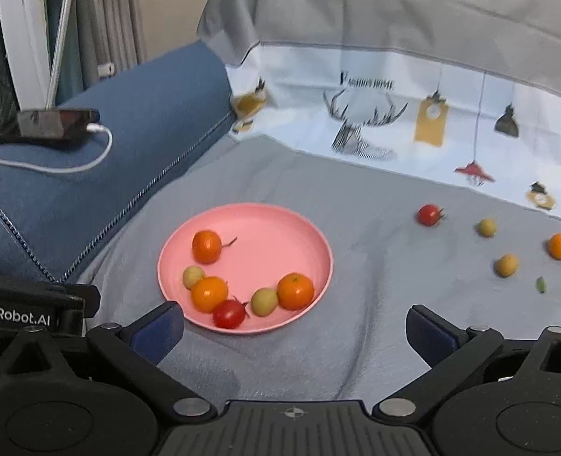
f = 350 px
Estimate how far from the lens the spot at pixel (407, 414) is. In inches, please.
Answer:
2.1 in
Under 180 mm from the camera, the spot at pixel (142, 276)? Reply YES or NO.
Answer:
NO
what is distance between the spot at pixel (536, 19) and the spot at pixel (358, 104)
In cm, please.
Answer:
45.5 cm
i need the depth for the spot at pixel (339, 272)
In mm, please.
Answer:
413 mm
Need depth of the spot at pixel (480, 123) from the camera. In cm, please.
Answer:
61.8 cm
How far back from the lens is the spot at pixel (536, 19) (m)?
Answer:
0.481 m
